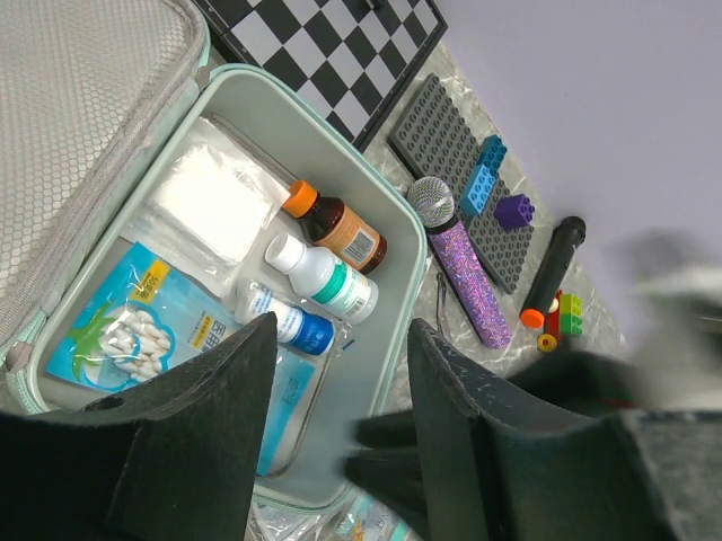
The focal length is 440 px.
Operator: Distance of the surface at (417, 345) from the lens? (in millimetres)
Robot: Roughly 125 mm.
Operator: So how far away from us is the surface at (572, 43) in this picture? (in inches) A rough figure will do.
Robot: Maybe 21 in.
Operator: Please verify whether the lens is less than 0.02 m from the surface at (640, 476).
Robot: No.
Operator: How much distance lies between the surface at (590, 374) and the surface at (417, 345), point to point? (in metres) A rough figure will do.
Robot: roughly 0.10 m
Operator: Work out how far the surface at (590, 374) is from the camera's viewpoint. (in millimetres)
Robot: The surface at (590, 374) sits about 184 mm away.
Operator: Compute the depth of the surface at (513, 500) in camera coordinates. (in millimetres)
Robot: Roughly 57 mm from the viewpoint.
